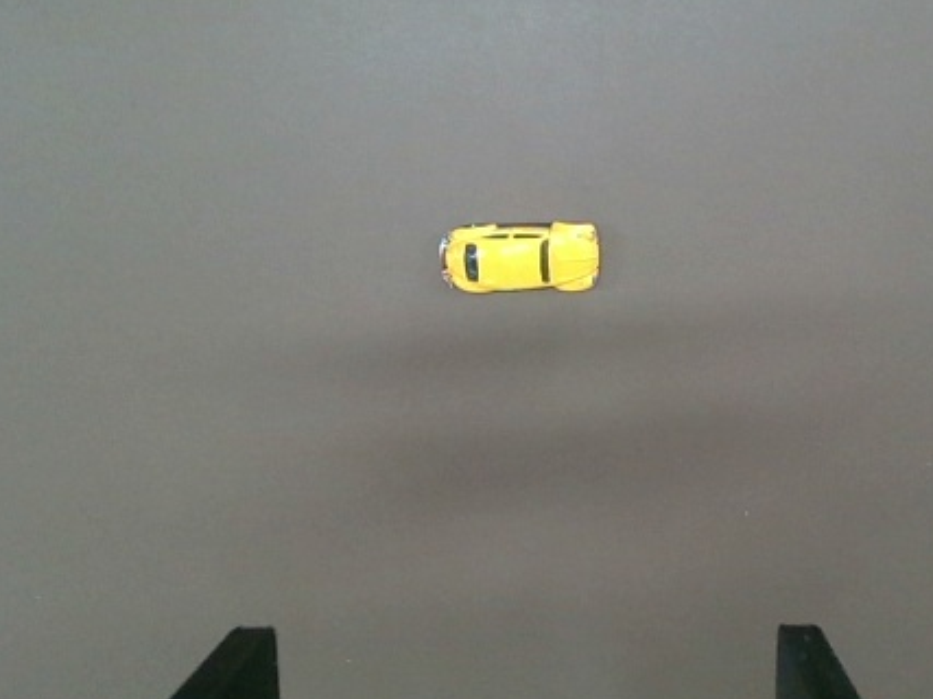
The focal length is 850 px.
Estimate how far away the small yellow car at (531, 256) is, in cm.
58.3
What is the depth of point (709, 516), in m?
0.65
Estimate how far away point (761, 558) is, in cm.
66.5
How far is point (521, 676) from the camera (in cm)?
68.3
